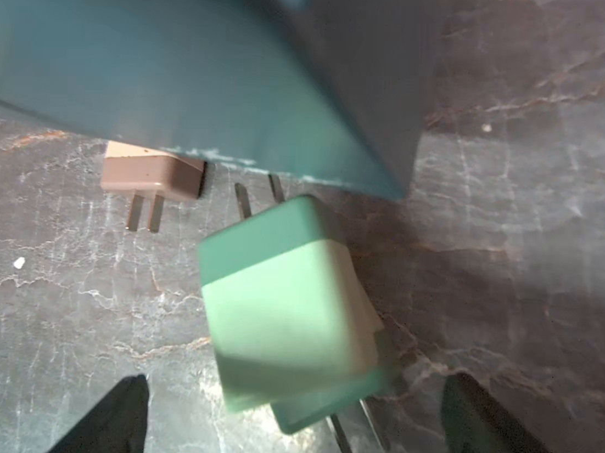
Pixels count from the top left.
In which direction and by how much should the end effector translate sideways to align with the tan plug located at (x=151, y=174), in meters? 0.061 to the left
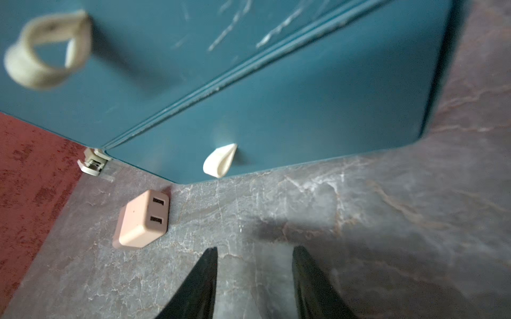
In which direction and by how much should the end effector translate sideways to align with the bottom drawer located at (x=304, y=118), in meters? 0.023 to the right
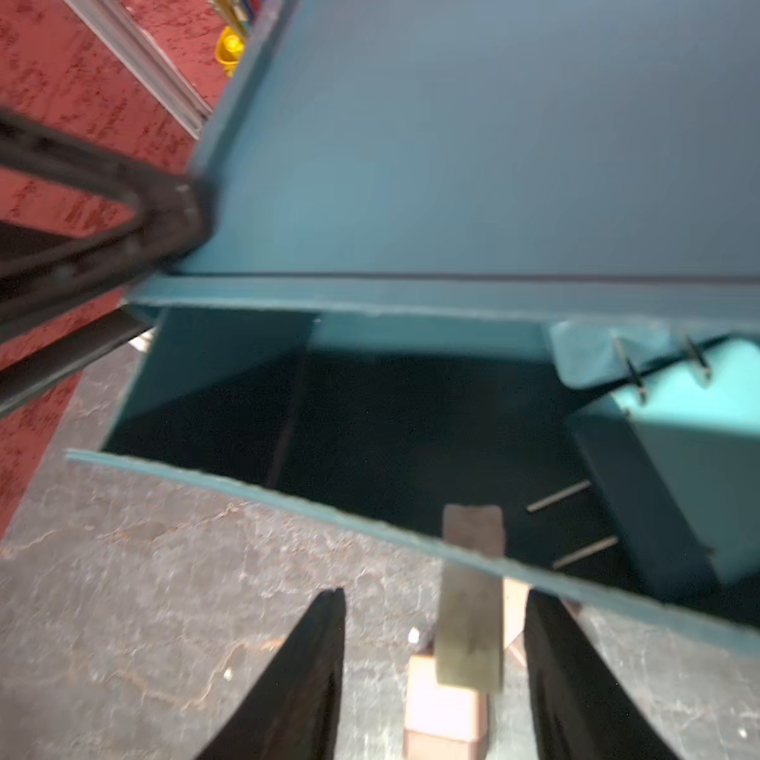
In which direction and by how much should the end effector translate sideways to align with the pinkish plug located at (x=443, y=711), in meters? 0.006 to the right
